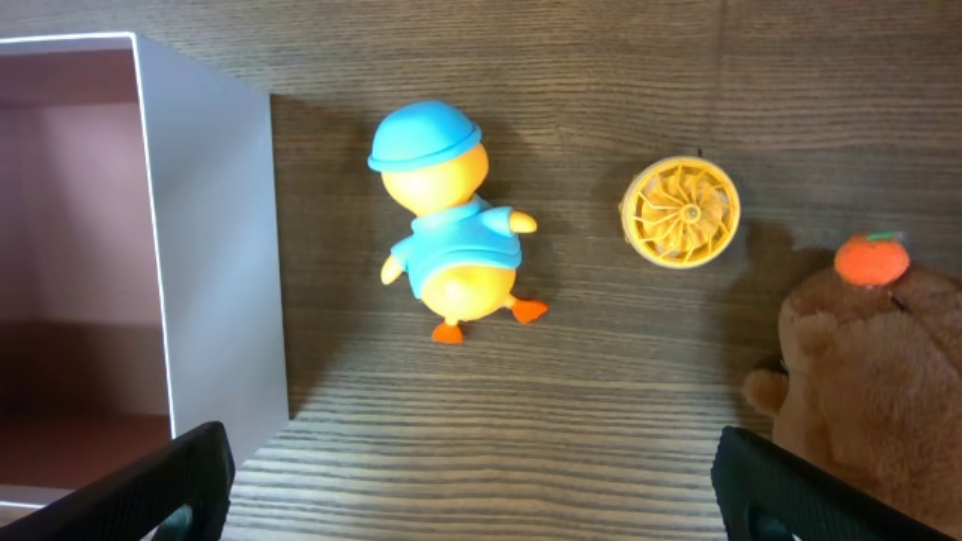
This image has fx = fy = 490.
- the brown plush toy seen at (x=863, y=404) left/right from fingers: 14.7 cm right
- fingers to the yellow disc forward along the gripper's pointing direction: 14.0 cm
- fingertip-to-yellow toy seen at (x=459, y=256) lateral offset: 0.8 cm left
- the yellow disc side relative to gripper (left/right): right
- the yellow disc vertical alignment error from the tool axis, hand camera: 0.7 cm up
